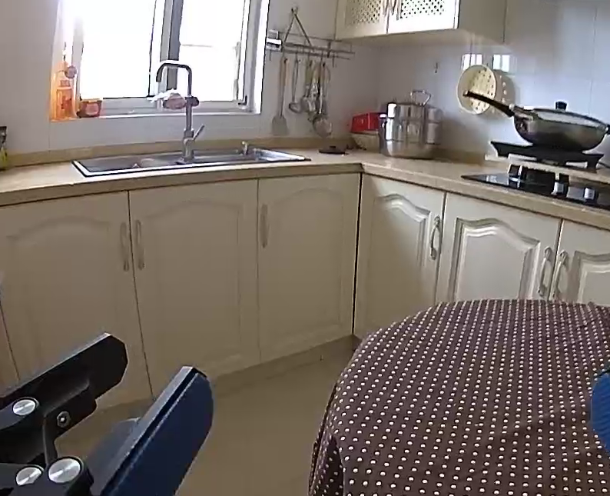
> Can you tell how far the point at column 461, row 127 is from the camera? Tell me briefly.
2.00 meters from the camera.
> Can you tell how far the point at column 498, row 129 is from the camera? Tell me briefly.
1.84 meters from the camera.
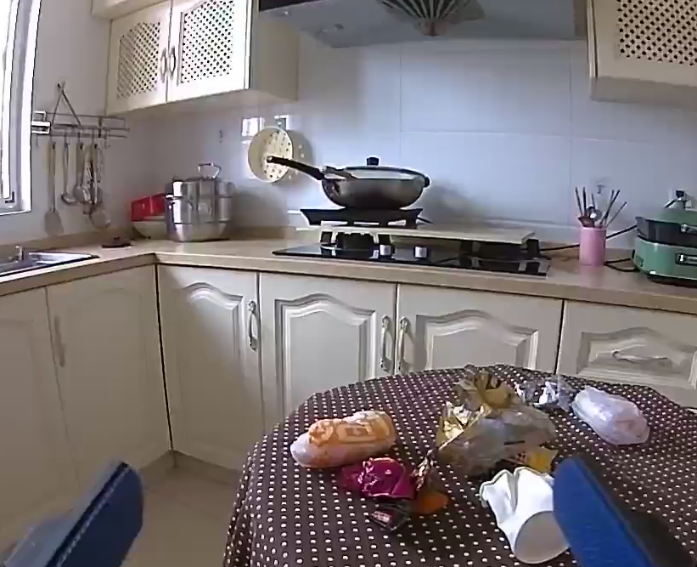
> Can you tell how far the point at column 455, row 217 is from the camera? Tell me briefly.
1.77 meters from the camera.
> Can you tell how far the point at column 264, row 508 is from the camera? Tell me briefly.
0.43 meters from the camera.
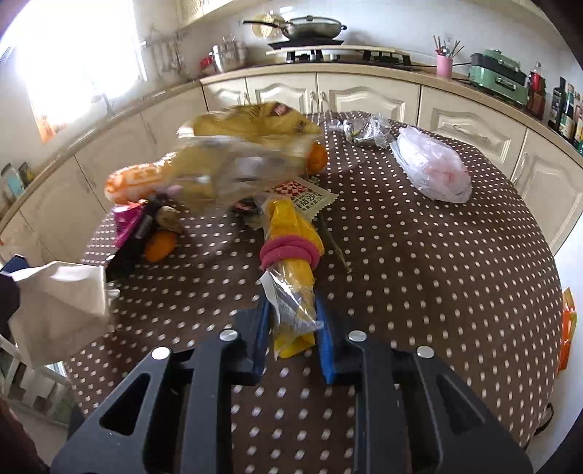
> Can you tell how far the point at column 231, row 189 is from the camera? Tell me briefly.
0.15 meters from the camera.
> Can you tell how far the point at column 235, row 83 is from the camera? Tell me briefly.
0.96 meters from the camera.
